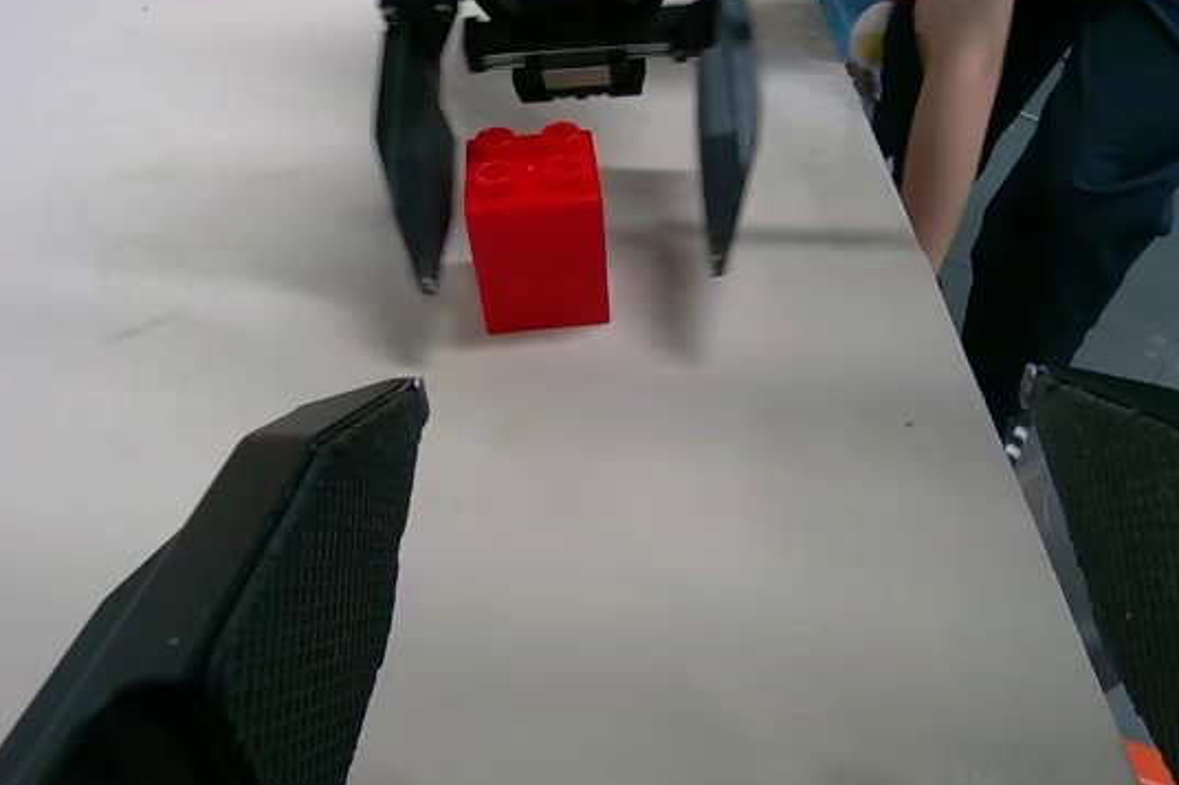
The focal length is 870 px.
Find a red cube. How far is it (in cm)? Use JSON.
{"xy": [535, 229], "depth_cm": 19.5}
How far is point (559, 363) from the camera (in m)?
0.215
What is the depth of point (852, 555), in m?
0.174
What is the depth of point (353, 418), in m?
0.082
